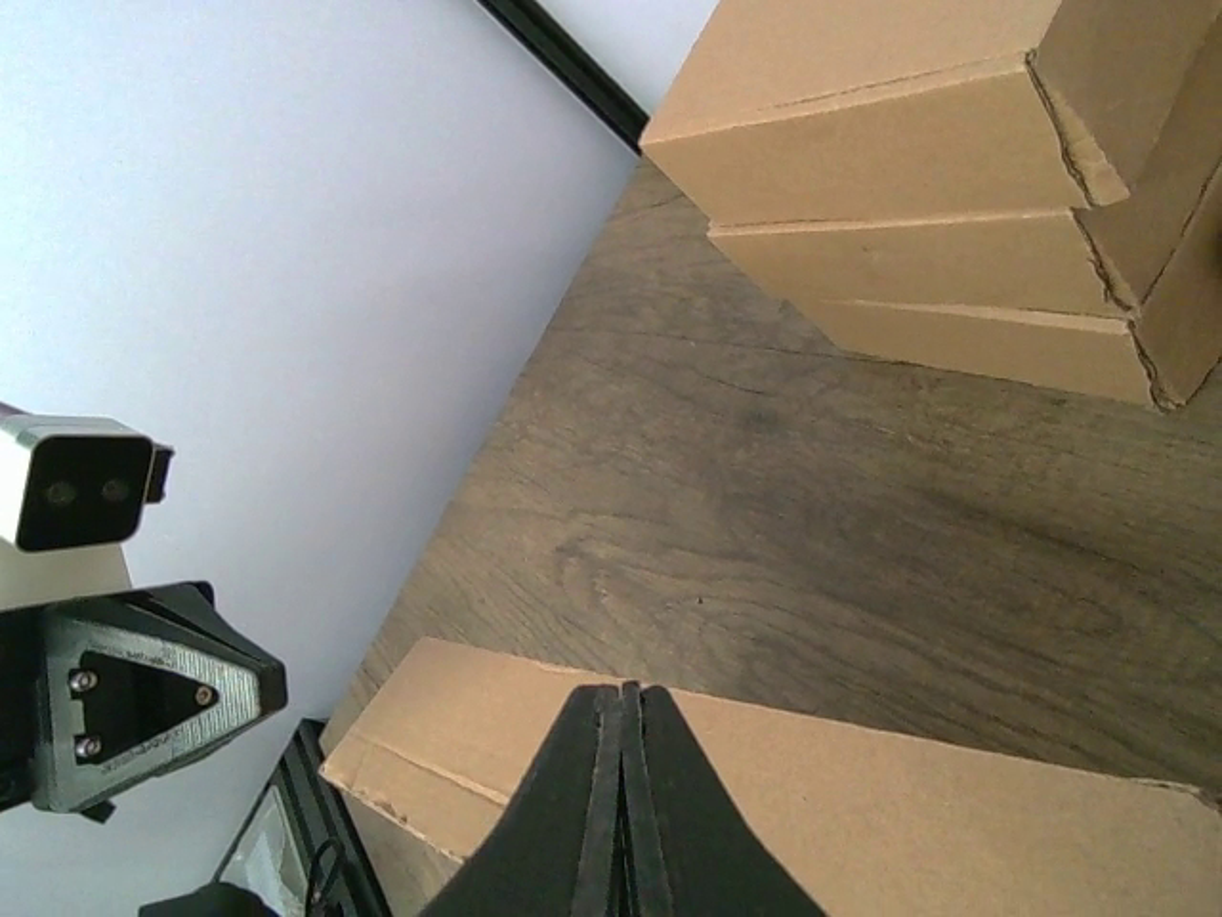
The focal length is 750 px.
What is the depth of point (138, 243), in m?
0.614
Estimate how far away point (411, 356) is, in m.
0.757
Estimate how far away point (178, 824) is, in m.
0.730
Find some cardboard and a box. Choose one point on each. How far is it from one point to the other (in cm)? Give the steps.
Cardboard: pixel (1093, 262), depth ≈ 25.4 cm
Box: pixel (829, 109), depth ≈ 25.1 cm
Offset across the image ≈ 10.5 cm
Depth offset = 25.4 − 25.1 = 0.3 cm
Straight-line distance = √(offset across the image² + depth offset²) = √(10.5² + 0.3²) = 10.5 cm
